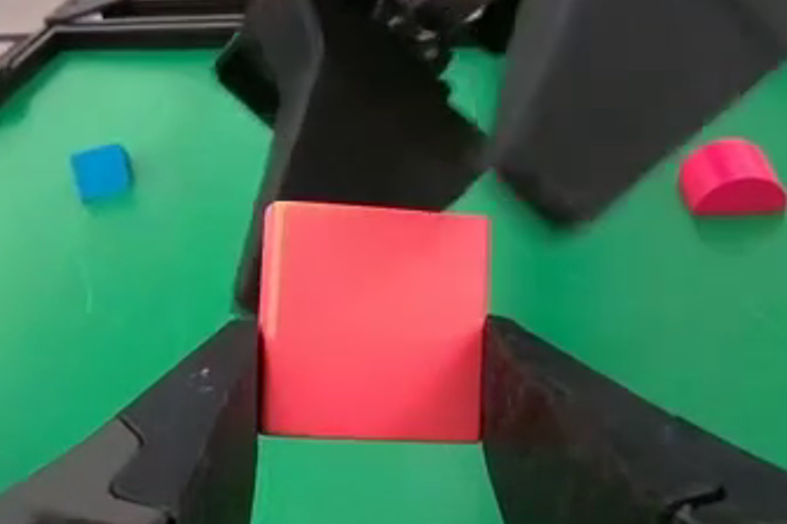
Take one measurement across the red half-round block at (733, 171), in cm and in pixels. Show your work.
Physical span: about 3.4 cm
Edges: (733, 139), (733, 214)
Apparent span = 214 - 139 = 75 px
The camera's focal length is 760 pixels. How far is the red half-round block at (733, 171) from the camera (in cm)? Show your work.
Depth = focal length * physical span / apparent span = 760 * 3.4 / 75 = 34.5 cm
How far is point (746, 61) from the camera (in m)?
0.089
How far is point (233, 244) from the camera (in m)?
0.377
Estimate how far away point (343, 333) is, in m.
0.098
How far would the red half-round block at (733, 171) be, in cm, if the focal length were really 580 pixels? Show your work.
Depth = focal length * physical span / apparent span = 580 * 3.4 / 75 = 26.3 cm
